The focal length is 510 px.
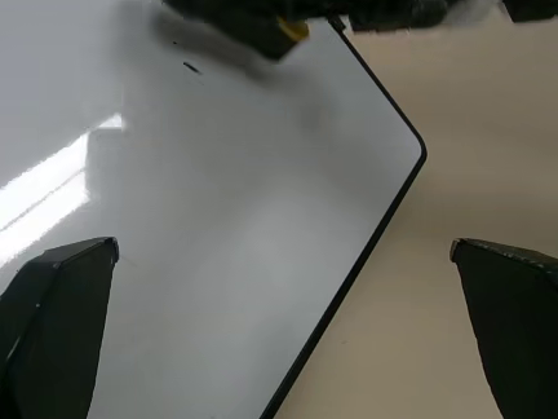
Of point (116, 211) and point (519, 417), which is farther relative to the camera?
point (116, 211)

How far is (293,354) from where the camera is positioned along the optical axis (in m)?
0.212

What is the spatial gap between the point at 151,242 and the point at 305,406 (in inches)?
3.37

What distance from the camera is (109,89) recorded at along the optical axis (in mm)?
200

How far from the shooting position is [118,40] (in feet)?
0.693

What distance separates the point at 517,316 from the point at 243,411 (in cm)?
13.0

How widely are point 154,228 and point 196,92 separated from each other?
72 mm

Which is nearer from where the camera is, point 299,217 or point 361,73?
point 299,217

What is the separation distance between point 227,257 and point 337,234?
2.77 inches

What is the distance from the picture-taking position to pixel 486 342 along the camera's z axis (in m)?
0.093

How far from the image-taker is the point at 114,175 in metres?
0.188

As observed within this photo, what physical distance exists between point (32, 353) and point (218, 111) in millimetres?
184

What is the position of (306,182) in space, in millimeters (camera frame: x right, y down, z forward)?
(13, -13, 258)

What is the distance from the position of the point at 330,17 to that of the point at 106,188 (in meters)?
0.110

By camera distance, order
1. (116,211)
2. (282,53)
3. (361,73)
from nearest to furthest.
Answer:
1. (116,211)
2. (282,53)
3. (361,73)

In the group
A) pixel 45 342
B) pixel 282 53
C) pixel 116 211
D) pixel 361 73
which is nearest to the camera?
pixel 45 342

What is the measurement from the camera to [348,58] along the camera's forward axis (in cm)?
32.6

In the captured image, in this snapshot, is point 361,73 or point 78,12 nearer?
point 78,12

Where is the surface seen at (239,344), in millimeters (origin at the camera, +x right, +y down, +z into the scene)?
(-16, 53, 198)

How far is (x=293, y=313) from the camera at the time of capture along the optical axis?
22.1 centimetres

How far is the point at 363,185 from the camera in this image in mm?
287

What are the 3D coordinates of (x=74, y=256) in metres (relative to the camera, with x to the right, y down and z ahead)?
(-0.033, 0.008, 0.080)

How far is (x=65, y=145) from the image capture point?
180 millimetres
